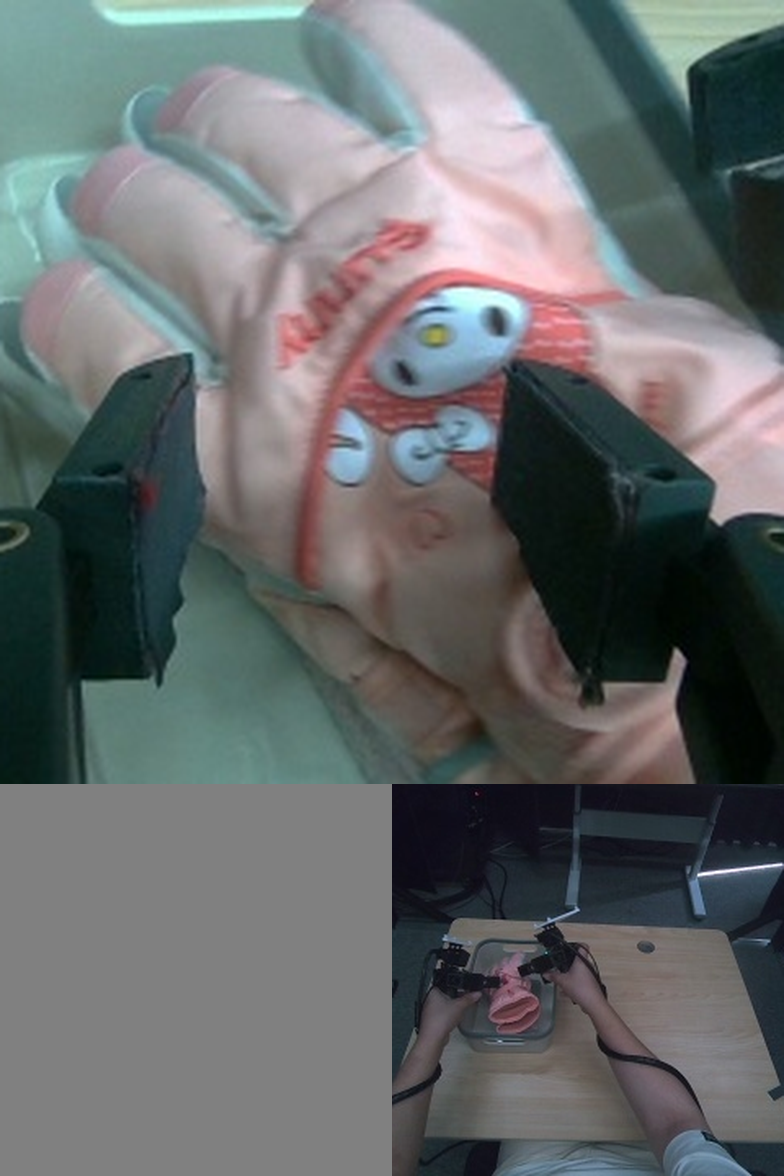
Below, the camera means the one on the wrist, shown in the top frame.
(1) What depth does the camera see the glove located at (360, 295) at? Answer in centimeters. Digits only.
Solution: 10.0
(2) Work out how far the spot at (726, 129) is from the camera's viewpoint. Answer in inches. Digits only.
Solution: 6.1
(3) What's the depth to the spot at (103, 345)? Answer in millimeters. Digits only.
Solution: 117
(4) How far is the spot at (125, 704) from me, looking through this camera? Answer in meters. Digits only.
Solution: 0.168
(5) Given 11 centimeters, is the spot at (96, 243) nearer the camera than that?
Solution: No.
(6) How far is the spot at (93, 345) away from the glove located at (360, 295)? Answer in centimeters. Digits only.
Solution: 5.1
